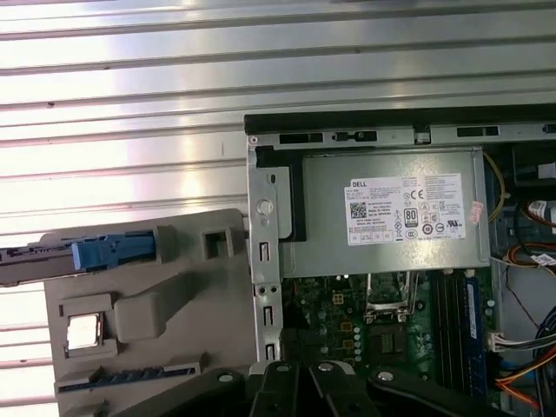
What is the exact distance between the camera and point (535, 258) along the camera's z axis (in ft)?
1.00

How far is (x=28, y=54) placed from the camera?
1.253 feet

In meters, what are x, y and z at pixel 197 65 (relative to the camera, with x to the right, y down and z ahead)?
(-0.088, -0.165, 0.385)

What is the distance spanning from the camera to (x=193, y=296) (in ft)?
1.20

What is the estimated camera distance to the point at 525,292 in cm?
37.7

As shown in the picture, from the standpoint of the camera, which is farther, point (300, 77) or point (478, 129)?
point (300, 77)

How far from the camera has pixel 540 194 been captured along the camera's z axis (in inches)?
12.29

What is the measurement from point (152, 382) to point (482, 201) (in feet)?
1.15

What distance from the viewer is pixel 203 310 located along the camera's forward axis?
1.202ft

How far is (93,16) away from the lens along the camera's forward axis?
385 millimetres

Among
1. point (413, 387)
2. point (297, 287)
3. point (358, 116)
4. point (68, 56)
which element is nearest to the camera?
point (413, 387)

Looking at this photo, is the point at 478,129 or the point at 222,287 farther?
the point at 222,287

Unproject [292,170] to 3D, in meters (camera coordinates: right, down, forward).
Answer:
(0.010, -0.025, 0.210)

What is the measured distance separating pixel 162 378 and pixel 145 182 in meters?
0.20

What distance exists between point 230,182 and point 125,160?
0.12m

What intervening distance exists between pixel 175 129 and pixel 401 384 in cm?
34.6

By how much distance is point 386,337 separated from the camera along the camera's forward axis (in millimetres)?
357

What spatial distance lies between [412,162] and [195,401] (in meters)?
0.19

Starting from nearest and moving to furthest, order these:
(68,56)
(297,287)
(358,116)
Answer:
1. (358,116)
2. (297,287)
3. (68,56)

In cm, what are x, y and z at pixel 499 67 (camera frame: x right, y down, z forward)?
(25.7, -16.7, 39.2)

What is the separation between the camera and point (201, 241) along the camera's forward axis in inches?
13.11

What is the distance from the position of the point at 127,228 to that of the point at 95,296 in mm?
77

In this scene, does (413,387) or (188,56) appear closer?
(413,387)
